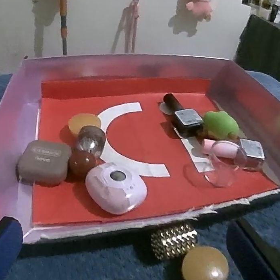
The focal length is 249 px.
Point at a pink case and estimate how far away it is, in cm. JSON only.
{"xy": [117, 187], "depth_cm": 19.9}
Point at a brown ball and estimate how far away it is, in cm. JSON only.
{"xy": [83, 164], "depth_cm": 22.8}
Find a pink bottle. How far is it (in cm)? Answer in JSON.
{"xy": [233, 150], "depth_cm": 26.3}
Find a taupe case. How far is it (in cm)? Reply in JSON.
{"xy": [44, 163], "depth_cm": 22.4}
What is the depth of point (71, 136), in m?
0.286
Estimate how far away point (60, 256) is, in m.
0.178
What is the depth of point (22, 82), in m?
0.294
